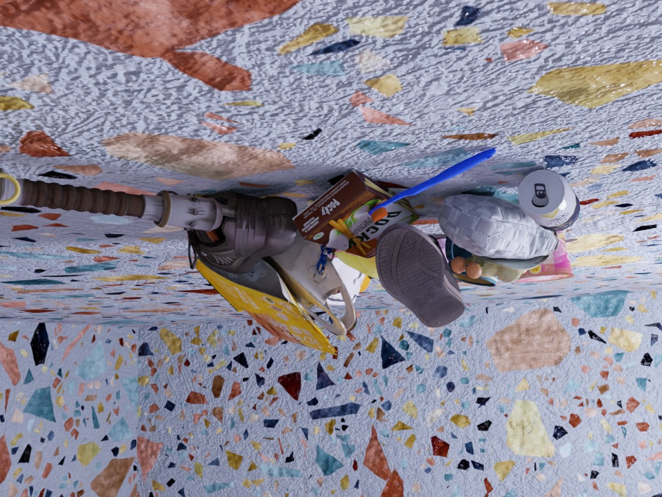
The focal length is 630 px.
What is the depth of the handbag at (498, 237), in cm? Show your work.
Opposite edges: (446, 198), (536, 265)
Actual size ≈ 16.2 cm
Size in pixels = √((536 - 446)² + (265 - 198)²) = 112 px
Distance = focal length · actual size / size in pixels = 630 · 16.2 / 112 = 91.1 cm
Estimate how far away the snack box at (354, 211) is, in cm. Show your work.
Opposite edges: (320, 244), (394, 183)
Actual size ≈ 12.8 cm
Size in pixels = √((394 - 320)² + (244 - 183)²) = 96 px
Distance = focal length · actual size / size in pixels = 630 · 12.8 / 96 = 84.0 cm
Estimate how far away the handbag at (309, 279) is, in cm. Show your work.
Opposite edges: (266, 258), (355, 322)
Actual size ≈ 18.2 cm
Size in pixels = √((355 - 266)² + (322 - 258)²) = 110 px
Distance = focal length · actual size / size in pixels = 630 · 18.2 / 110 = 104.2 cm
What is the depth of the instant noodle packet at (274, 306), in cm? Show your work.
Opposite edges: (197, 261), (335, 353)
Actual size ≈ 26.1 cm
Size in pixels = √((335 - 197)² + (353 - 261)²) = 166 px
Distance = focal length · actual size / size in pixels = 630 · 26.1 / 166 = 99.1 cm
